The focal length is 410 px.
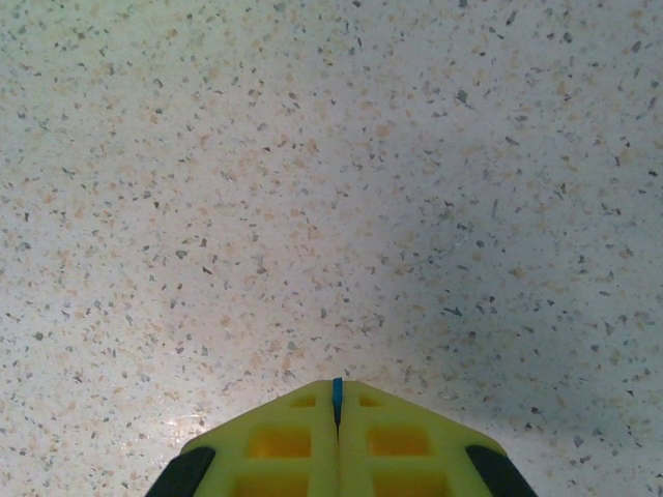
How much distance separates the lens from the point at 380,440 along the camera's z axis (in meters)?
0.073

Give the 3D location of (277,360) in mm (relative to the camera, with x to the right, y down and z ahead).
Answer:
(-19, 37, 139)

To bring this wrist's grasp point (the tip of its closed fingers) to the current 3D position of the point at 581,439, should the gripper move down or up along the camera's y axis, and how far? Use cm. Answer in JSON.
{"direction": "down", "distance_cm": 2.1}

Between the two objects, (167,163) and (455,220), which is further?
(167,163)

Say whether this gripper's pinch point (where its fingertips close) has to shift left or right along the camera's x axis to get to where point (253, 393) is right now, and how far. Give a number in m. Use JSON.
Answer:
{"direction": "left", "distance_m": 0.029}

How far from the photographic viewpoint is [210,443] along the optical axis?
65mm

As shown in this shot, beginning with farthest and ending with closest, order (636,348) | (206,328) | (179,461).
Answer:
(206,328)
(636,348)
(179,461)

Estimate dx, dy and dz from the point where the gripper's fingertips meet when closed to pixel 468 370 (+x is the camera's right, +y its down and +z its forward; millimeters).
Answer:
(41, 2, 33)

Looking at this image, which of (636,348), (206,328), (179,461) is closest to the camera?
(179,461)

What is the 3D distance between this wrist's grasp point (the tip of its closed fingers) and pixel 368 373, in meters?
0.041

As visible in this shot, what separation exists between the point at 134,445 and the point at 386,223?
12.4 centimetres

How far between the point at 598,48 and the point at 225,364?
6.18 inches

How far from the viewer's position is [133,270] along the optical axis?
152 millimetres

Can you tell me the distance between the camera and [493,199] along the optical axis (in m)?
0.126

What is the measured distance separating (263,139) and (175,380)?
0.093 meters

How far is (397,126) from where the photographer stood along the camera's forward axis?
0.435 ft

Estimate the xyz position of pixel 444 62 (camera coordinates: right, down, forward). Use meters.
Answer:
(0.036, -0.061, 0.130)

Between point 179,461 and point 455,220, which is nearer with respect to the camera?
point 179,461

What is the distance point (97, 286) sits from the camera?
0.155 metres

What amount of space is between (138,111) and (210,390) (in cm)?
10.8

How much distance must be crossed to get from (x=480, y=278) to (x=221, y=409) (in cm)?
9.9

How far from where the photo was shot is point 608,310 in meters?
0.119

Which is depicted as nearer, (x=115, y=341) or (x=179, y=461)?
(x=179, y=461)

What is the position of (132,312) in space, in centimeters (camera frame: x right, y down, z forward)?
(-7.5, 2.2, 15.1)

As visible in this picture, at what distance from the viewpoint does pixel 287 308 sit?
0.455 ft

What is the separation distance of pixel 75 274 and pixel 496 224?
0.156m

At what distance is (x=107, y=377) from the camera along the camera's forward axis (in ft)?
0.501
